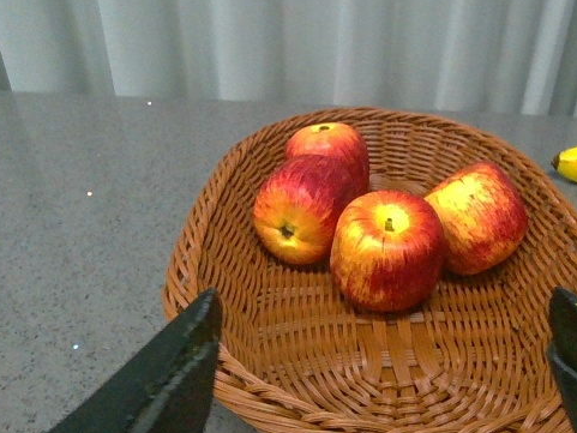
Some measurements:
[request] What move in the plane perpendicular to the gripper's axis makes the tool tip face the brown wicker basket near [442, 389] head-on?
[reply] right 4.8 cm, down 14.1 cm
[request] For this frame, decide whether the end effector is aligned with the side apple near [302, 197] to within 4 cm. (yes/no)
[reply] no
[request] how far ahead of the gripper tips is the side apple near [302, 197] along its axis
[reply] 17.9 cm
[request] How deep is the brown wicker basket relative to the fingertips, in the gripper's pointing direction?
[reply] 8.6 cm
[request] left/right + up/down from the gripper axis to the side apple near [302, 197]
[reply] left 2.7 cm, down 8.0 cm
